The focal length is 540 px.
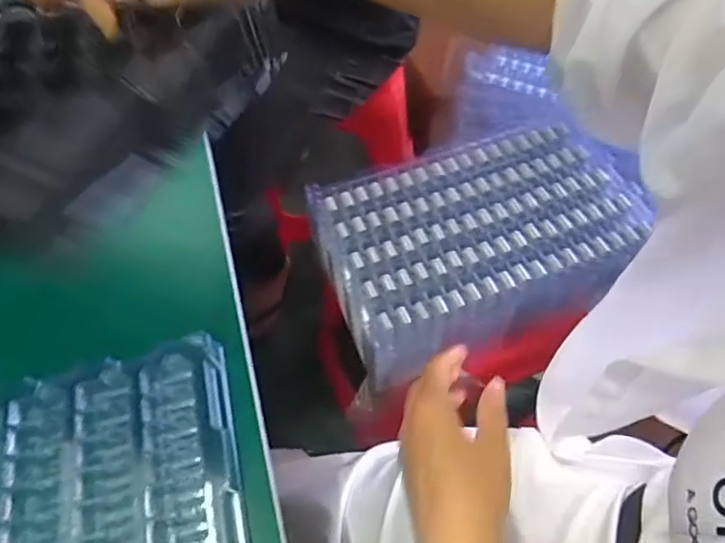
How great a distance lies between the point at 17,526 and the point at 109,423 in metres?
0.07

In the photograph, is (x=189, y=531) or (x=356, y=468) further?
(x=356, y=468)

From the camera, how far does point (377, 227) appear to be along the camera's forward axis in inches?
24.76

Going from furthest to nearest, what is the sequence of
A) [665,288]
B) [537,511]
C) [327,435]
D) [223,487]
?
[327,435], [537,511], [223,487], [665,288]

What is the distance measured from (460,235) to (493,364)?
16.9cm

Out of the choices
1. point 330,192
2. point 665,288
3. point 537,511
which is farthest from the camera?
point 330,192

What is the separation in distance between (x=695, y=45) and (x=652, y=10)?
0.04 m

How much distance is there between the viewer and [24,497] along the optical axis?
0.34 meters

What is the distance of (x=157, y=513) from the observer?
1.096 ft

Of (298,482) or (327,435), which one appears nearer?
(298,482)

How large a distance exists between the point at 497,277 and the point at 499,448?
287 millimetres

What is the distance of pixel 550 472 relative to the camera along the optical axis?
0.48 metres

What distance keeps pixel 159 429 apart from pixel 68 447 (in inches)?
2.21

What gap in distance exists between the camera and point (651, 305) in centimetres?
31.7

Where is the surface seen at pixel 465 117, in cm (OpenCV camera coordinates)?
(17.6, -26.3, 92.3)

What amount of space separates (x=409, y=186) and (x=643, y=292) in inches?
14.74

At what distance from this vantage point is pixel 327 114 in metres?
0.85

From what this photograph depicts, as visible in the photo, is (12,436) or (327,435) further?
(327,435)

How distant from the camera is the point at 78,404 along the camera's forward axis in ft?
1.20

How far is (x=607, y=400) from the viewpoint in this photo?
15.07 inches

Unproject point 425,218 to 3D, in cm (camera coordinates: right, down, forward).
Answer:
(7.4, -6.3, 64.0)

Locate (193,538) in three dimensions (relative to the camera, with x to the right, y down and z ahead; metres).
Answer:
(-0.103, 0.162, 0.328)

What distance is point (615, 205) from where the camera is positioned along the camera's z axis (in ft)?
2.08
